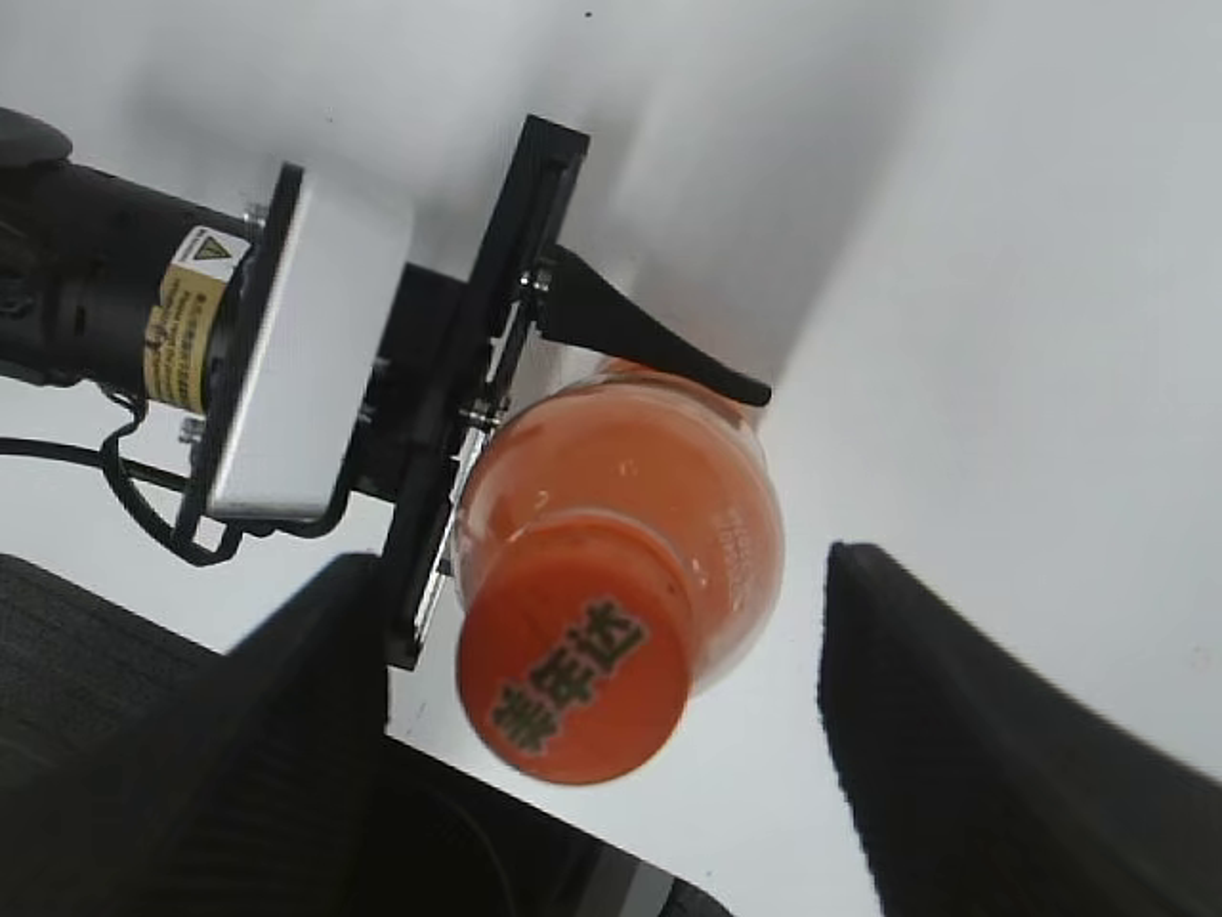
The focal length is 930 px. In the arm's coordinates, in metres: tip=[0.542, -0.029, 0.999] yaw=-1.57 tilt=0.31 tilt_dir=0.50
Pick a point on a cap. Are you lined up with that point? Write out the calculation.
Cap: at (575, 669)
Spot straight below the gripper: (606, 619)
Offset right in the picture ≈ -0.002 m
Offset up in the picture ≈ -0.002 m
Picture right, in the arm's axes = (cos(yaw), sin(yaw)) = (cos(-1.57), sin(-1.57)) = (0.001, -1.000)
Picture up, in the arm's axes = (-sin(yaw), cos(yaw)) = (1.000, 0.001)
Move = offset right × picture right + offset up × picture up = -0.002 × (0.001, -1.000) + (-0.002) × (1.000, 0.001) = (-0.002, 0.002) m
Target = tip + move = (0.542, -0.029) + (-0.002, 0.002) = (0.540, -0.027) m
Length of the move = √((-0.002)² + 0.002²) = 0.003 m
Lined up (within 0.02 m)? 0.003 < 0.02, so yes
